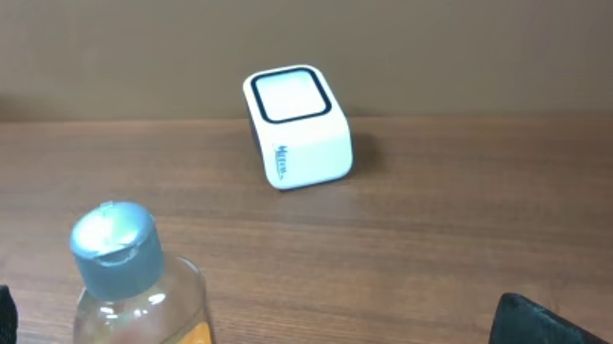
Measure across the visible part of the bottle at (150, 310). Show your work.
Actual span ≈ 5.3 cm
Endpoints: (74, 329), (206, 297)
Span in the image = √((206 − 74)² + (329 − 297)²) = 136 px
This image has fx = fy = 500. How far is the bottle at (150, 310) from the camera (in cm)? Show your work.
Distance = focal length × actual span / span in the image = 500 × 5.3 / 136 = 19.5 cm
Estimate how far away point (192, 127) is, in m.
0.675
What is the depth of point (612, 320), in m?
0.306
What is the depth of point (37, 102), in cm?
77.0
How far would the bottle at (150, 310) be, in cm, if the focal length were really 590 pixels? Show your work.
Distance = focal length × actual span / span in the image = 590 × 5.3 / 136 = 23.0 cm
